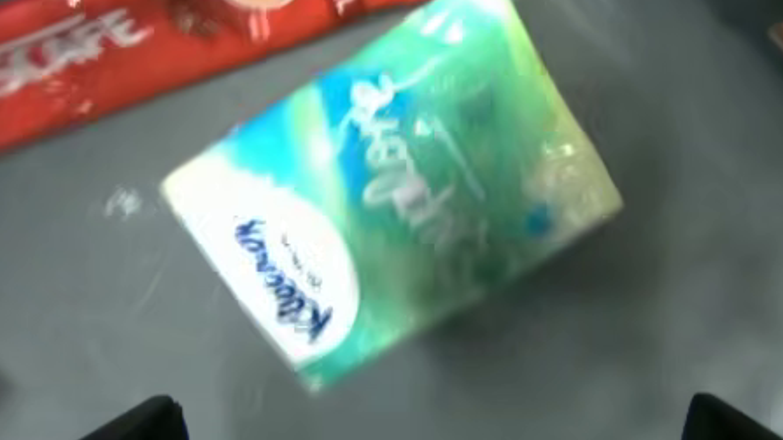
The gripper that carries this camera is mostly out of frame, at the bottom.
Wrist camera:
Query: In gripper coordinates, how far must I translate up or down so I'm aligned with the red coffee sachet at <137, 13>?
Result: Move 61 millimetres up.
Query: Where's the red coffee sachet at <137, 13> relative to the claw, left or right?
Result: The answer is left.
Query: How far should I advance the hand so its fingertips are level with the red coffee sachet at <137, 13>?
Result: Looks like 45 millimetres.
